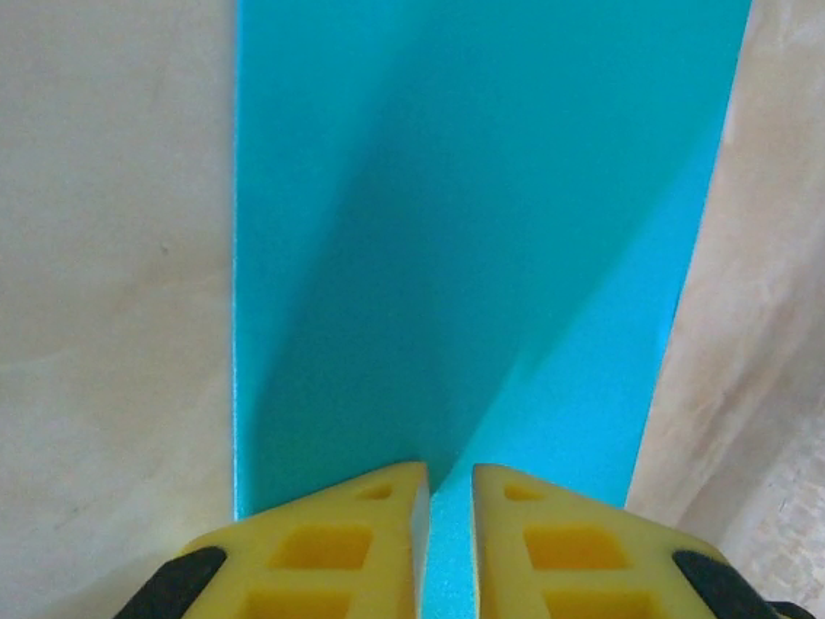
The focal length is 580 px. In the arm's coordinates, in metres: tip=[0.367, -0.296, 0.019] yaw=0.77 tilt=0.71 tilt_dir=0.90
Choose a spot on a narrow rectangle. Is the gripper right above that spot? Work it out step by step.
Narrow rectangle: at (482, 190)
Spot straight below the gripper: (439, 483)
Error right in the image ≈ 0.007 m
Error up in the image ≈ 0.049 m
Image right, in the arm's axes = (cos(yaw), sin(yaw)) = (cos(0.77), sin(0.77)) = (0.718, 0.696)
Image up, in the arm's axes = (-sin(yaw), cos(yaw)) = (-0.696, 0.718)
Move = error right × image right + error up × image up = 0.007 × (0.718, 0.696) + 0.049 × (-0.696, 0.718) = (-0.029, 0.040) m
New position = tip + move = (0.367, -0.296) + (-0.029, 0.040) = (0.338, -0.256) m
Length of the move = √((-0.029)² + 0.040²) = 0.049 m
Lined up (within 0.02 m)? 0.049 ≥ 0.02, so no
